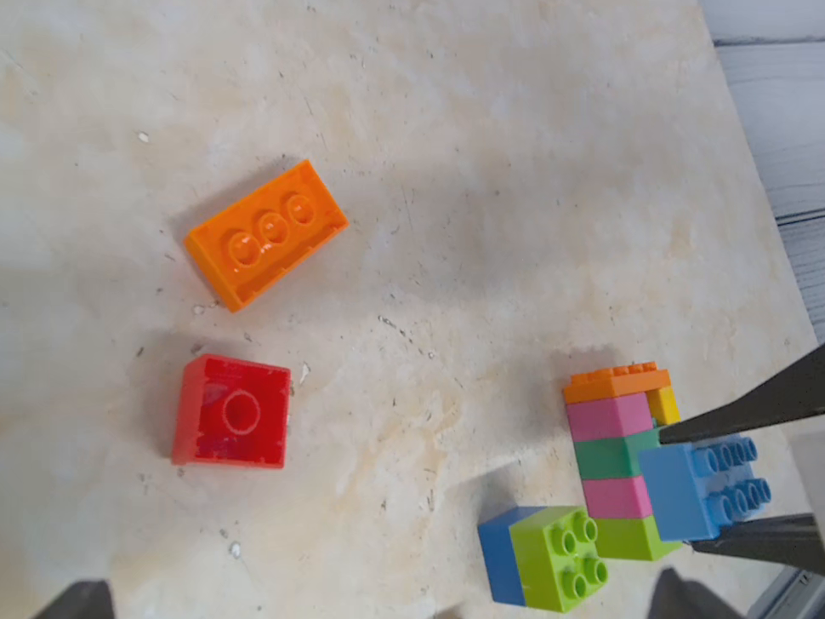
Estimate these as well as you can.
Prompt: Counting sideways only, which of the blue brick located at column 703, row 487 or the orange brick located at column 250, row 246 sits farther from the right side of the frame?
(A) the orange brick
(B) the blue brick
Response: A

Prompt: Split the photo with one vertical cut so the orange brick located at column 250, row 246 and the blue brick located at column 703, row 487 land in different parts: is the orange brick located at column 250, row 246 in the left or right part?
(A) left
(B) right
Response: A

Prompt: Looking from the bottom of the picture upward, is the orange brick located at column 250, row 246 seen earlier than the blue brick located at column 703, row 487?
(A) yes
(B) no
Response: B

